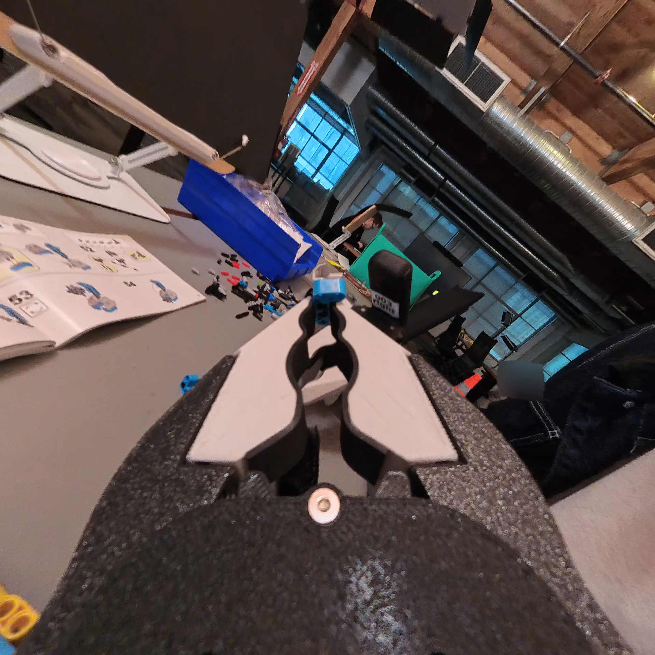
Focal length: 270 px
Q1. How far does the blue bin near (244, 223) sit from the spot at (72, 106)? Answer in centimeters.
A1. 326 cm.

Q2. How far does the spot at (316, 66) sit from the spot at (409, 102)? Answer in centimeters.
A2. 194 cm.

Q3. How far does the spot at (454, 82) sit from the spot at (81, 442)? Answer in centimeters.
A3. 393 cm.

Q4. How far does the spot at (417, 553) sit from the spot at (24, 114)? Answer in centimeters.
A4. 288 cm.

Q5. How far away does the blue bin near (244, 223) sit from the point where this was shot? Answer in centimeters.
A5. 55 cm.

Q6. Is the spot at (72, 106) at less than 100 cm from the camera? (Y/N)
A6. N.

